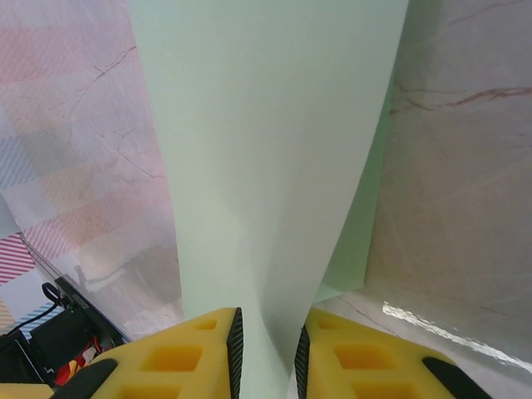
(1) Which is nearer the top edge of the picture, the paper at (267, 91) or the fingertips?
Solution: The paper at (267, 91).
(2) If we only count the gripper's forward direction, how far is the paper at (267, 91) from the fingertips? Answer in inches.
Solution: 1.0 in.
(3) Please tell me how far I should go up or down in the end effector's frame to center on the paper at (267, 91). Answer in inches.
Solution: Up by 2.4 in.
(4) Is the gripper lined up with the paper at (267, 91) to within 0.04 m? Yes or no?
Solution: No.
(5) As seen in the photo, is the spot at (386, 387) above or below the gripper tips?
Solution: Below.
